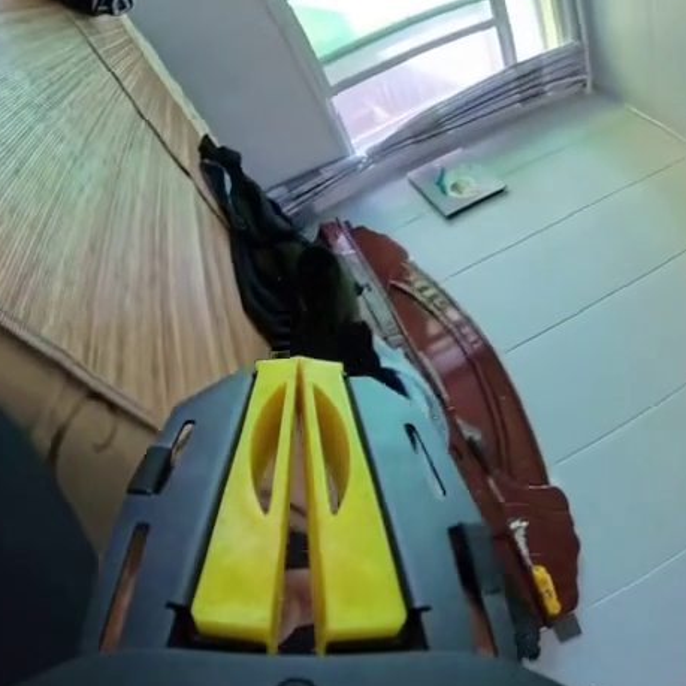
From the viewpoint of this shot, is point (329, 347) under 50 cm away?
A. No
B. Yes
A.
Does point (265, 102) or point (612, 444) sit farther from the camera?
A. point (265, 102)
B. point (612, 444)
A.
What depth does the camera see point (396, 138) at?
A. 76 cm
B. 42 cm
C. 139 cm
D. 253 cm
D.
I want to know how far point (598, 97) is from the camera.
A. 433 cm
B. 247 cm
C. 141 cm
B.
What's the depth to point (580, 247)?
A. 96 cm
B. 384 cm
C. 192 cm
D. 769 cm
C.
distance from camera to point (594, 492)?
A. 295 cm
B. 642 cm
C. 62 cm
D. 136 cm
D.
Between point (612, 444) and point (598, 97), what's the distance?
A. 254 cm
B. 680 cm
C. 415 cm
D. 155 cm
A.
